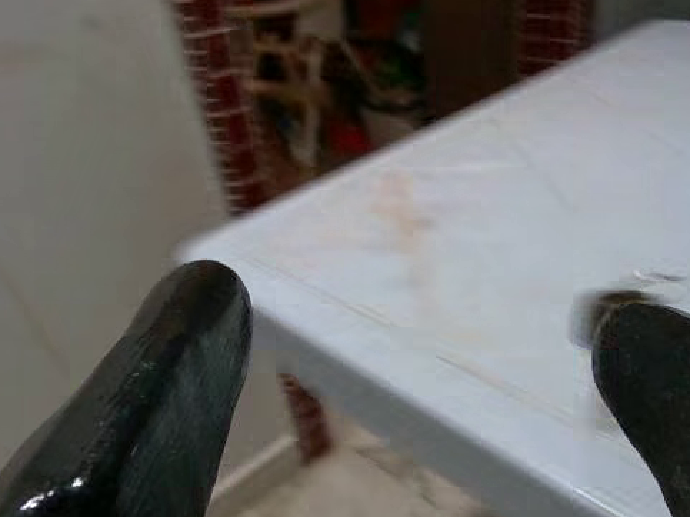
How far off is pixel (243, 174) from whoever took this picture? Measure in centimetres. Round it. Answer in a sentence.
Relative to the camera, pixel (243, 174) sits at a depth of 84 centimetres.

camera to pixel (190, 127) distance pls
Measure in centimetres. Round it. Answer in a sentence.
The range from the camera to pixel (190, 127) is 81 centimetres.

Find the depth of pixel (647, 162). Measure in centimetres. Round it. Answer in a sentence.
Looking through the camera, pixel (647, 162) is about 43 centimetres away.

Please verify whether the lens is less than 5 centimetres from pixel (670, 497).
No

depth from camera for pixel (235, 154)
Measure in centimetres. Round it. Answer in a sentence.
In camera coordinates, pixel (235, 154) has a depth of 83 centimetres.

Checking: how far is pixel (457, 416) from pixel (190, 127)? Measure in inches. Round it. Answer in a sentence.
Going straight from pixel (457, 416) to pixel (190, 127) covers 26 inches.

